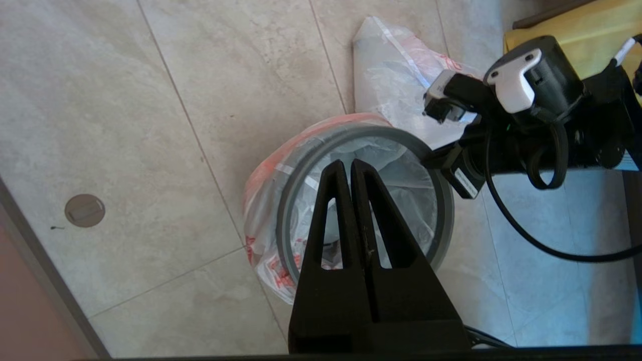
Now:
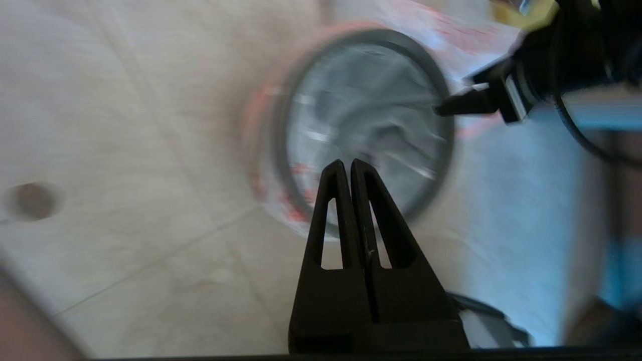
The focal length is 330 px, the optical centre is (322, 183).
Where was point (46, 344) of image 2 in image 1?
[80, 344]
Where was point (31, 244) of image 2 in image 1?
[77, 249]
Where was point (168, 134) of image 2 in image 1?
[205, 157]
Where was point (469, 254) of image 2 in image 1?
[484, 291]
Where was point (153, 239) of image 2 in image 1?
[183, 253]
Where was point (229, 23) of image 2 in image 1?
[267, 63]
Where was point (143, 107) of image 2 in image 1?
[186, 132]
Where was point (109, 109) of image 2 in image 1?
[157, 132]
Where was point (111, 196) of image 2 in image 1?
[150, 210]
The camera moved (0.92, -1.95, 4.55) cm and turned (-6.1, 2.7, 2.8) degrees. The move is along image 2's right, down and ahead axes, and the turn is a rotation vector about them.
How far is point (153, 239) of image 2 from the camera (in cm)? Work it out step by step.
Same point in image 1: (183, 253)
Lens distortion: small
With the camera's turn undone = (183, 253) rotated by (6.1, -2.7, -2.8) degrees = (170, 225)
Parallax in x = 170 − 153 = 17 px
Pixels from centre = 170 − 322 = -152 px
Depth = (focal length × move right − pixels from centre × move ahead) / parallax = (330 × 0.92 − (-152) × 4.55) / 17 = (303.6 − (-691.6)) / 17 = 995.2 / 17 = 58.5 cm
